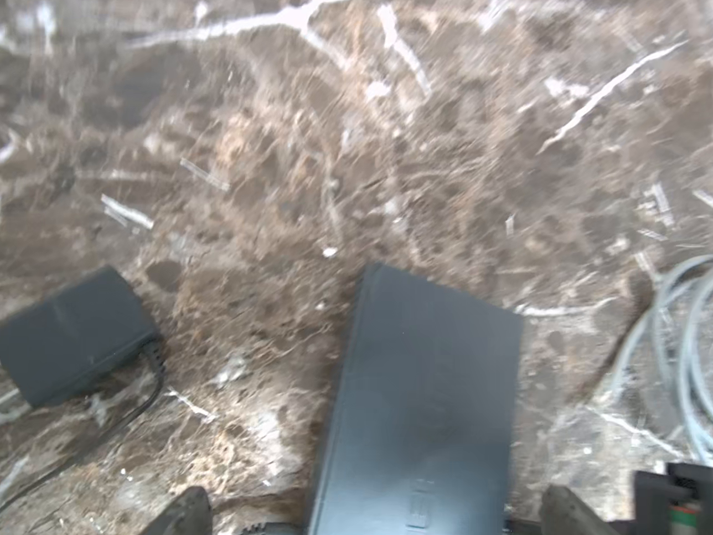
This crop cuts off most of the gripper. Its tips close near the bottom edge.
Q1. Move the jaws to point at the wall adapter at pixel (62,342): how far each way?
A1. left: 12.3 cm, up: 0.7 cm

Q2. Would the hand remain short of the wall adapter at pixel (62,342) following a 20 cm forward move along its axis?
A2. no

